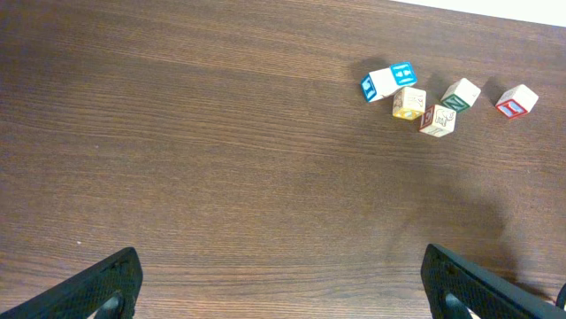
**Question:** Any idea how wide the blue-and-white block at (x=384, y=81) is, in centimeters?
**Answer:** Around 3.4 centimeters across.

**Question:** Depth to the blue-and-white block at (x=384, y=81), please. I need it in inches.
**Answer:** It's roughly 14.6 inches from the lens.

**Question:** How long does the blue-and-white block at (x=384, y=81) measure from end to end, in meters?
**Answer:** About 0.070 meters.

